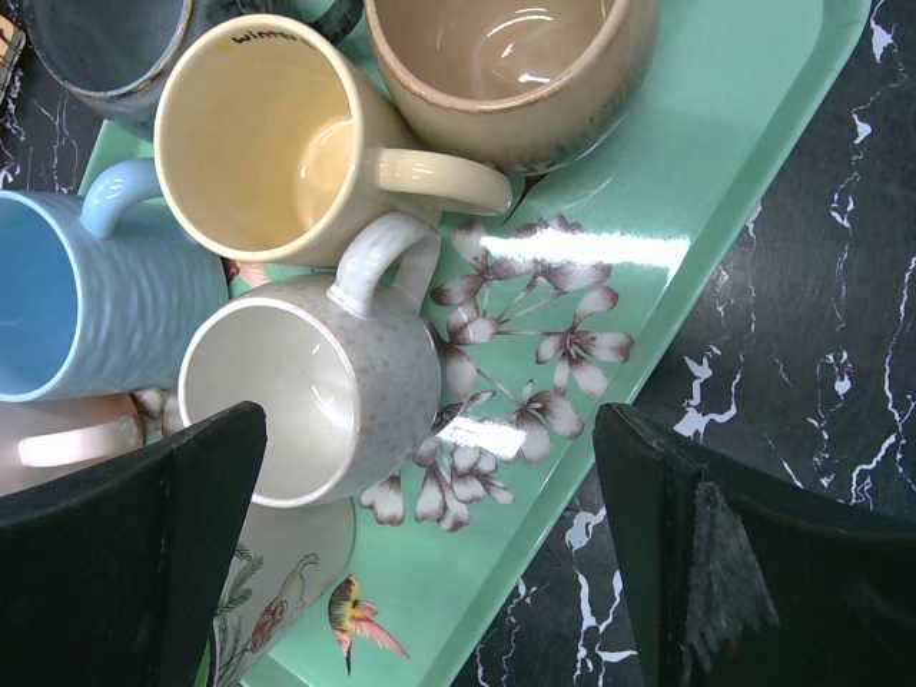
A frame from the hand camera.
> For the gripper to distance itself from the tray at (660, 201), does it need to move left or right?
Left.
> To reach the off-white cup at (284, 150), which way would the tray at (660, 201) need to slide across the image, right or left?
Left.
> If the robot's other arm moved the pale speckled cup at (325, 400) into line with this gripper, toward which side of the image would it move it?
Right.
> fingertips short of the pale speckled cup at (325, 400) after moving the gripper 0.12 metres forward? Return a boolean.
False
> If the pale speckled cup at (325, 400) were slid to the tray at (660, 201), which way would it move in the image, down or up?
Up.
